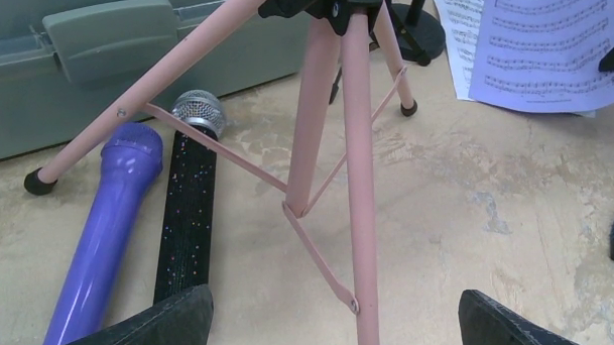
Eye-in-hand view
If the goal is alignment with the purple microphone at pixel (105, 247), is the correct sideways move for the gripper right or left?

Left.

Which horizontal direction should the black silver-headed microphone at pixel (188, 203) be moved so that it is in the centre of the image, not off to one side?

Right.

